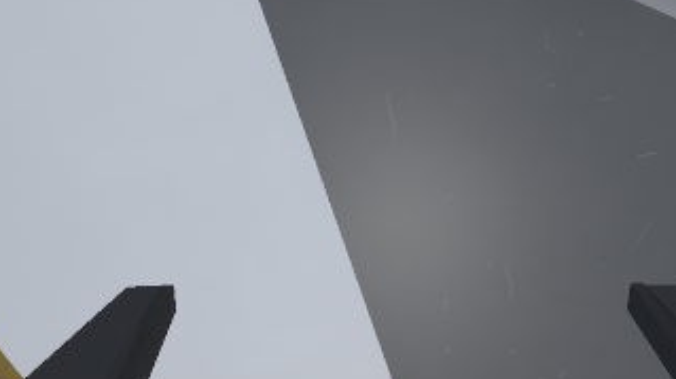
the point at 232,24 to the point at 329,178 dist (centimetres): 7.8
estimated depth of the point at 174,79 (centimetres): 27.6
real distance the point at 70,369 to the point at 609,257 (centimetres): 26.8
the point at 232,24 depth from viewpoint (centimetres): 26.6
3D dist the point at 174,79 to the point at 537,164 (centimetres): 15.7
